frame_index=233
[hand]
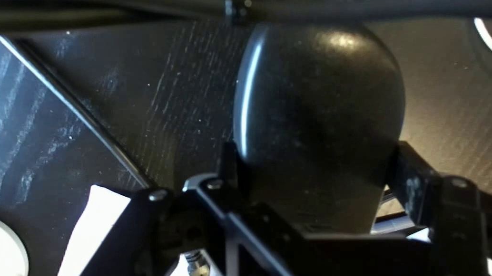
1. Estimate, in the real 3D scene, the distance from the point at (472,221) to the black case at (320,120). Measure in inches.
Around 2.6 inches.
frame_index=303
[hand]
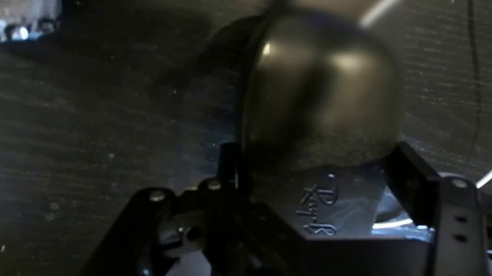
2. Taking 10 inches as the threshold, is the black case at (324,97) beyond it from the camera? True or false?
False.
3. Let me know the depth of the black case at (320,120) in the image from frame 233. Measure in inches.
Around 5.7 inches.
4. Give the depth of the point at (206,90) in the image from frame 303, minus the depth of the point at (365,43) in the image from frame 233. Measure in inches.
1.7 inches.
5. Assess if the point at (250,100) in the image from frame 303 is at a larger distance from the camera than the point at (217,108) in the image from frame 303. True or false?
False.
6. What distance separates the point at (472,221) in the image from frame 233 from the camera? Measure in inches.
Around 3.7 inches.
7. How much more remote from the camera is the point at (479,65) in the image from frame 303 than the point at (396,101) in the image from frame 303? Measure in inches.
Around 2.0 inches.
